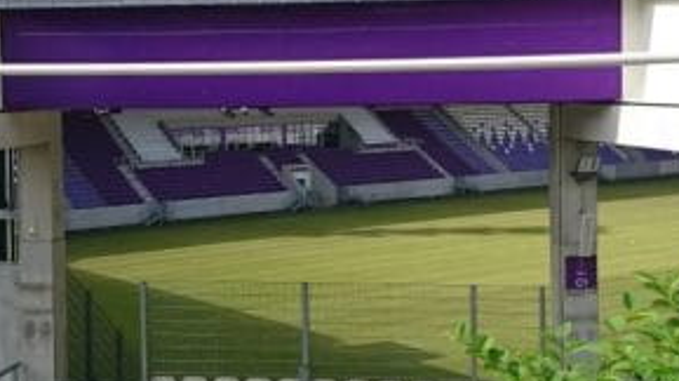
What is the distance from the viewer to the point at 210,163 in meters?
55.3

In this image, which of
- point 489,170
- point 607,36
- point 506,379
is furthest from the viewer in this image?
point 489,170

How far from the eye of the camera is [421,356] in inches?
982

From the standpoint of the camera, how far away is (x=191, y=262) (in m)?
40.1

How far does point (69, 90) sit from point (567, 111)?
16.7ft

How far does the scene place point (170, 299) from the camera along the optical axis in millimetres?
31451

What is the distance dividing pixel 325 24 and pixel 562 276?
4.47m

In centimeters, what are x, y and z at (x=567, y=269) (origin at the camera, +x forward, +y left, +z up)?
(1632, -243, -84)

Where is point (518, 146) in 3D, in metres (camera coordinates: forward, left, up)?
(64.28, -7.51, 1.83)

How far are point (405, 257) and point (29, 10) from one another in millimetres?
27091

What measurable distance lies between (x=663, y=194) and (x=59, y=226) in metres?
41.4

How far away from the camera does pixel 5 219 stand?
1723cm

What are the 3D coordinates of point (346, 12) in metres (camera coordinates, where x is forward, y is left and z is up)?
(13.46, -0.06, 1.57)

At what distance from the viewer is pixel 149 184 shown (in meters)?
52.1

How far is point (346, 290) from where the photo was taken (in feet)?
110

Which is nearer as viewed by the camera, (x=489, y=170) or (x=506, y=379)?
(x=506, y=379)

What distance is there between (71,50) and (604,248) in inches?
1122

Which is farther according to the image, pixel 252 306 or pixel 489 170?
pixel 489 170

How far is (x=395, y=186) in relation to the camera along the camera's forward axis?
57.1 metres

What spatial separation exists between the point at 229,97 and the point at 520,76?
261 cm

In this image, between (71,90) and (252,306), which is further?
(252,306)

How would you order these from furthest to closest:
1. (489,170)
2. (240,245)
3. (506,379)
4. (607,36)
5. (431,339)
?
(489,170) → (240,245) → (431,339) → (607,36) → (506,379)

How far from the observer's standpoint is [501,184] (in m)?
60.5
